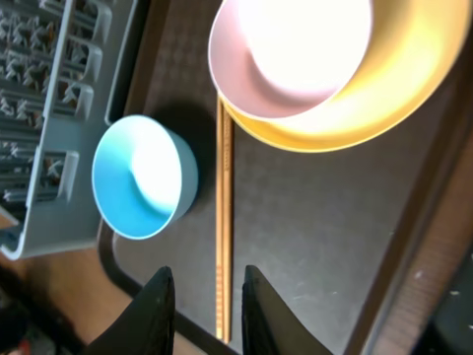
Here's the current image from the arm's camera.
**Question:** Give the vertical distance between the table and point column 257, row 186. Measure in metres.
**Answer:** 0.000 m

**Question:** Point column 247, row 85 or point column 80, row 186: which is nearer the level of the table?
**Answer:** point column 247, row 85

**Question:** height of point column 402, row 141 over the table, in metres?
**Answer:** 0.000 m

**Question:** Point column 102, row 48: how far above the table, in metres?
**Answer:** 0.053 m

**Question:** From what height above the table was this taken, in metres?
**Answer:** 0.274 m

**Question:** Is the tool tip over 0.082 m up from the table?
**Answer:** yes

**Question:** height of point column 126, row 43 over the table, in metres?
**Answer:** 0.026 m

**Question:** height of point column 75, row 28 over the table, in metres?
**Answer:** 0.082 m

